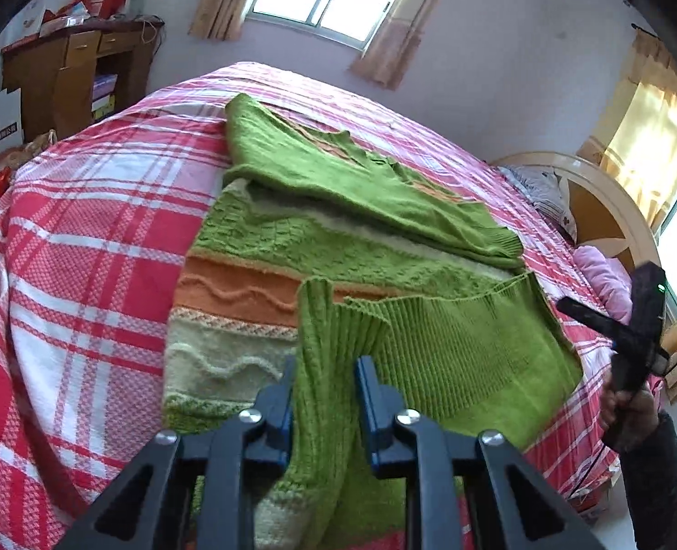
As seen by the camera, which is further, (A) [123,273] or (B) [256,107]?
(B) [256,107]

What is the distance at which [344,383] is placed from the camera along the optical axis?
0.379 ft

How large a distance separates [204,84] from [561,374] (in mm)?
715

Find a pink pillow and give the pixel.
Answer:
(605, 274)

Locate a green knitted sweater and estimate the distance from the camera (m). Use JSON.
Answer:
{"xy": [336, 238], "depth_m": 0.181}

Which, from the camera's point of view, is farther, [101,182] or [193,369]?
[101,182]

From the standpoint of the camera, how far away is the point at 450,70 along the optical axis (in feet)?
5.285

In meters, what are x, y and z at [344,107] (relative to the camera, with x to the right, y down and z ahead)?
(0.021, -0.461, 0.671)

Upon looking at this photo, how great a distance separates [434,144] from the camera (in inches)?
34.25

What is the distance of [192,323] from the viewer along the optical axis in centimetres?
10.4

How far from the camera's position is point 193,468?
58mm

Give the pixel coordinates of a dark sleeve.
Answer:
(655, 477)

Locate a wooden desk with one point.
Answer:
(71, 69)

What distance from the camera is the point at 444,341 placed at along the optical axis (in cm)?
16.1

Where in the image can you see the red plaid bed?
(85,256)

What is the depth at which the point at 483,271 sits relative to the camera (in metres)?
0.259

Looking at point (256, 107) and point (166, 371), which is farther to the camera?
point (256, 107)

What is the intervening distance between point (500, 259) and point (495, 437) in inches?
10.87

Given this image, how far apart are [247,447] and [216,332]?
5.6cm

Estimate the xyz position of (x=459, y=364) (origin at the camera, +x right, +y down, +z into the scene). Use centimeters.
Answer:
(7.5, 5.4, 15.5)

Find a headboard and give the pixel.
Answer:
[610, 201]

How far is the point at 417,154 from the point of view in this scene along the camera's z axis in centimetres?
56.0

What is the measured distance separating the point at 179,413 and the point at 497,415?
0.578ft
